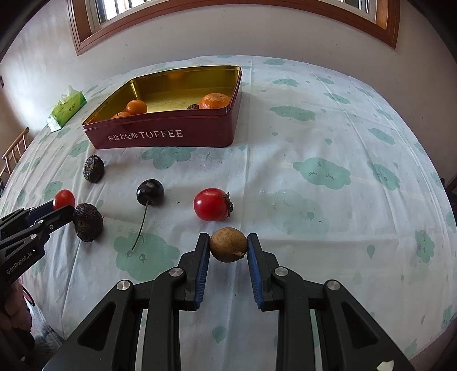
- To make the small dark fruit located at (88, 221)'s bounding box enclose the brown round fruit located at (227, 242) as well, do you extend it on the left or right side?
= right
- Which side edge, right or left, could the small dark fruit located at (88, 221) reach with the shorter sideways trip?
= left
